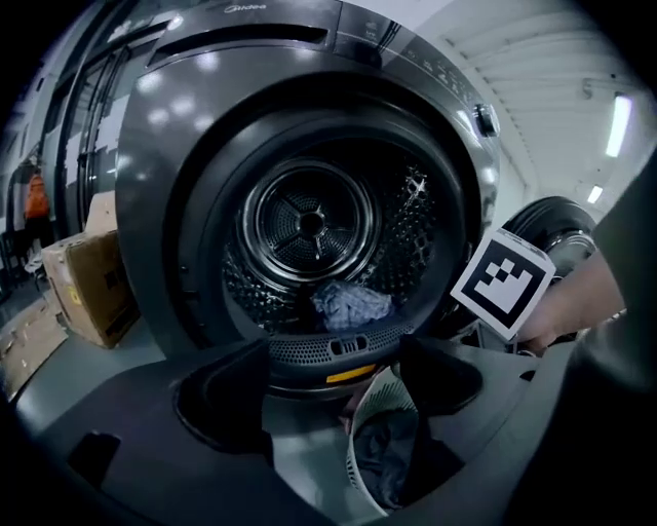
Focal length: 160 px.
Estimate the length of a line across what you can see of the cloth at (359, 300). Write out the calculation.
Real size ≈ 20.9 cm
Endpoints: (318, 311), (384, 294)
Size in the image = √((384 - 318)² + (311 - 294)²) = 68 px
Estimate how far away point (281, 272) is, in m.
0.617
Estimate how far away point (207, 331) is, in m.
0.147
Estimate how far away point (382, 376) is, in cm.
25.4
